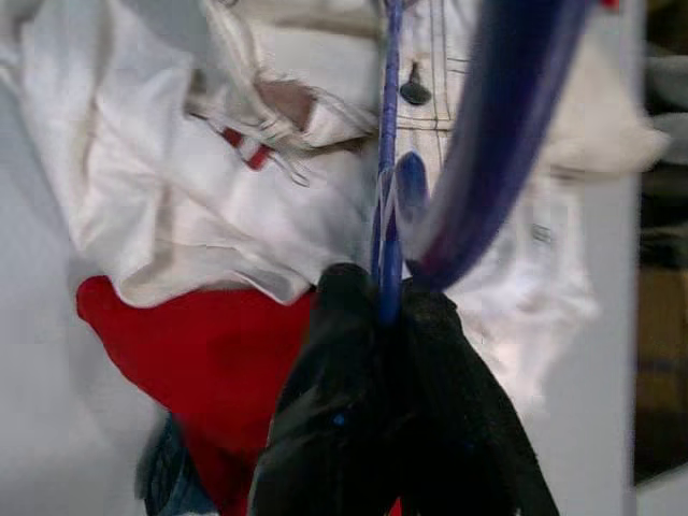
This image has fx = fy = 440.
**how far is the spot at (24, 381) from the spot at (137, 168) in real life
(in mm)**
Estimated: 119 mm.

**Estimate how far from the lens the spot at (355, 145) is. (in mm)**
Maybe 272 mm.

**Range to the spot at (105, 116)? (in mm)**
That's 222 mm.

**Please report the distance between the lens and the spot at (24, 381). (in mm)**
It's 217 mm away.

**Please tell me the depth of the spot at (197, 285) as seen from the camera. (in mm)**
Close to 238 mm.

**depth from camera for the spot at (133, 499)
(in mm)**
Somewhere near 241 mm.

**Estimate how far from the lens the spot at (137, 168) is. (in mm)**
Somewhere near 231 mm.

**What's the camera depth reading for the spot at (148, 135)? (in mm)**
It's 227 mm away.

